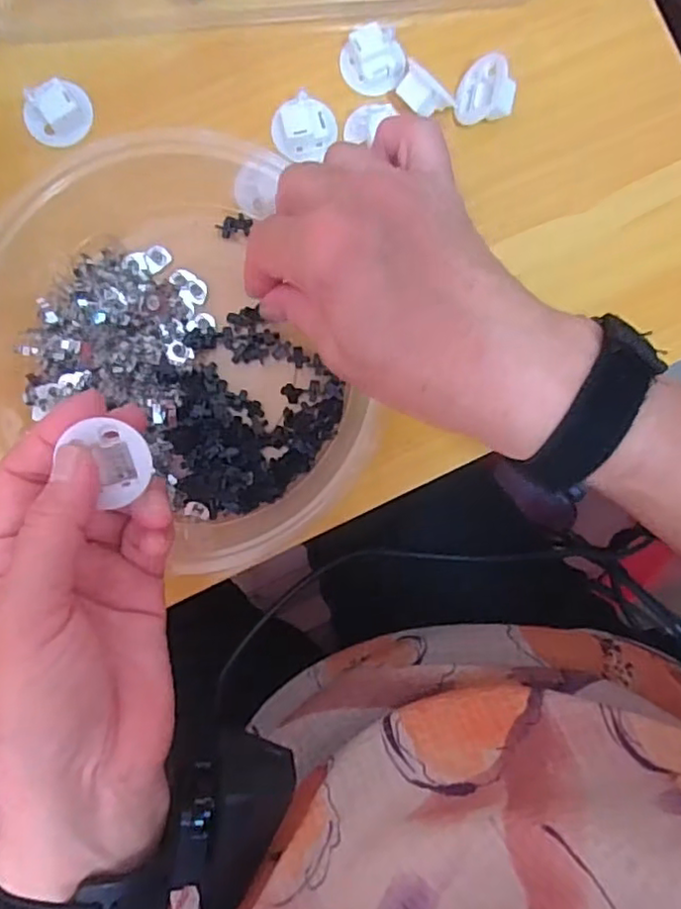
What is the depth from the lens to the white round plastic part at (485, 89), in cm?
31.7
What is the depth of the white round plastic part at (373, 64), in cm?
31.9
